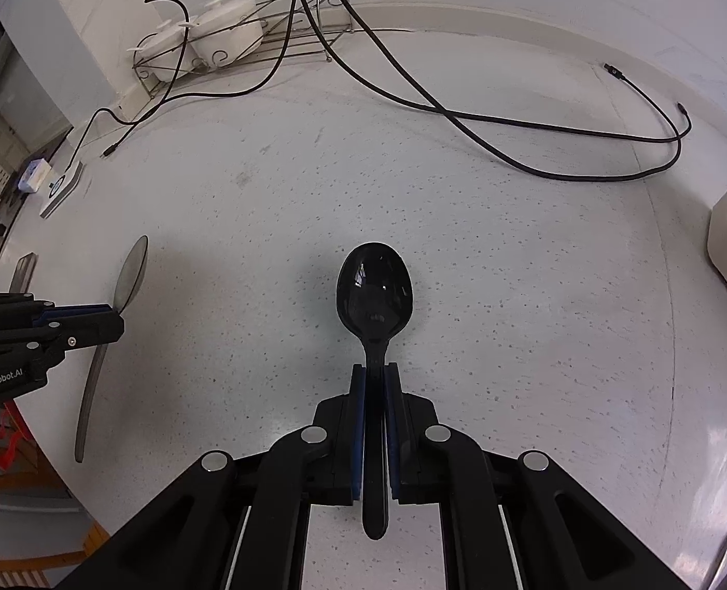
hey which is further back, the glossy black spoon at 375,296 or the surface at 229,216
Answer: The surface at 229,216
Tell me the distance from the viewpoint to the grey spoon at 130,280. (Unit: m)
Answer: About 0.17 meters
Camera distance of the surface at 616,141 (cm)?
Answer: About 18 centimeters
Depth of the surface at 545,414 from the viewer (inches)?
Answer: About 5 inches
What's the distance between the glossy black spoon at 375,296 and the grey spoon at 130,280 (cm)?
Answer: About 16 centimeters
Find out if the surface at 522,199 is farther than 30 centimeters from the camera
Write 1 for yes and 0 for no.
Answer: 0
